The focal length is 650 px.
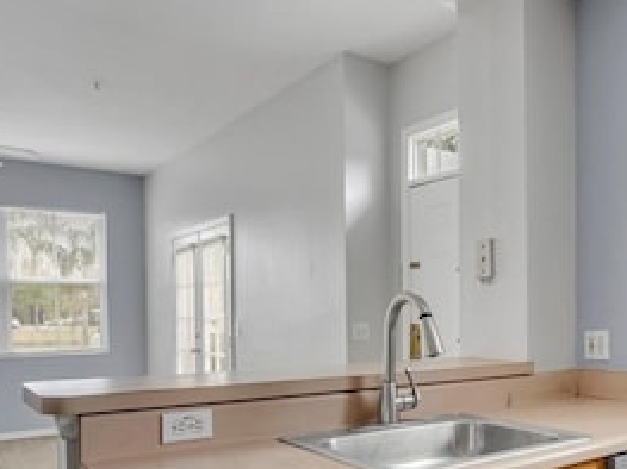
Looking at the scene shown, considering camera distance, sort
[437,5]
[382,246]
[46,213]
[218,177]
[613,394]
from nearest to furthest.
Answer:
[613,394] < [437,5] < [382,246] < [218,177] < [46,213]

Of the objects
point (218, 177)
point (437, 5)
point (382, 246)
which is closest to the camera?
point (437, 5)

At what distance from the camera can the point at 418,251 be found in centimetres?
399

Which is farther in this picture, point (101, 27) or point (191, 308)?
point (191, 308)

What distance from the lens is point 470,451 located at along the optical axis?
1.96 m

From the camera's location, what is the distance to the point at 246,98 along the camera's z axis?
5248 mm

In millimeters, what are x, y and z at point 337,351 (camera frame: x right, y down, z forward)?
(175, 745, 4152)

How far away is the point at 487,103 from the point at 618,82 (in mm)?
518

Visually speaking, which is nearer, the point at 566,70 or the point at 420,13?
the point at 566,70

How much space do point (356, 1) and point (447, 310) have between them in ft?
5.68

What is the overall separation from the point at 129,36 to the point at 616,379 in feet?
10.9

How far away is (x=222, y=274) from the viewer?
19.7ft

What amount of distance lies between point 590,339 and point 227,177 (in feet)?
13.3

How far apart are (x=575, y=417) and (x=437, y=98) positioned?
2471 millimetres

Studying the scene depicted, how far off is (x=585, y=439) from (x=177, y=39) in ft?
11.2

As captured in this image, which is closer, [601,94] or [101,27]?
[601,94]

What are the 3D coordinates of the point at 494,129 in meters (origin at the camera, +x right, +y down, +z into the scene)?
(0.73, -0.42, 2.54)

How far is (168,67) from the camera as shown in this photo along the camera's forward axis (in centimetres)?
468

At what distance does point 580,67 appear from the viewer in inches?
99.3

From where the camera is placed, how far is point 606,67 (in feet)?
7.86

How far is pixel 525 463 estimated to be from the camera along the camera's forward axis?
1.40 metres

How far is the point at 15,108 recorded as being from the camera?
5.77 meters

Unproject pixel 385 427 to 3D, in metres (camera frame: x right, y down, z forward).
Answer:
(0.21, 0.57, 1.87)
